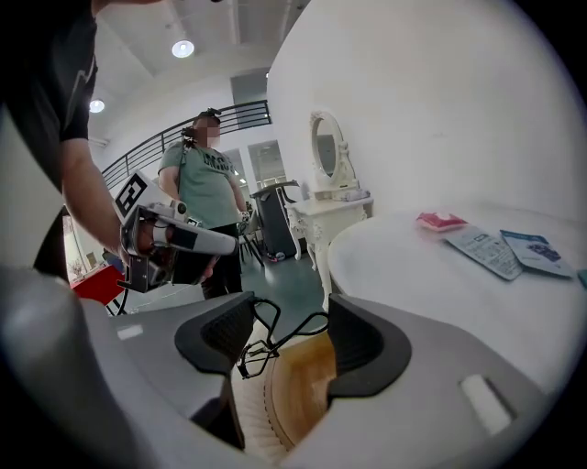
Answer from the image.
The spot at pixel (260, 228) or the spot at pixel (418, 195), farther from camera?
The spot at pixel (260, 228).
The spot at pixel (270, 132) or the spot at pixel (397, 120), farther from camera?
The spot at pixel (270, 132).
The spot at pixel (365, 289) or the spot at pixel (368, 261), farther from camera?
The spot at pixel (368, 261).
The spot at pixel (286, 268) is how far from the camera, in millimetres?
1699 mm.
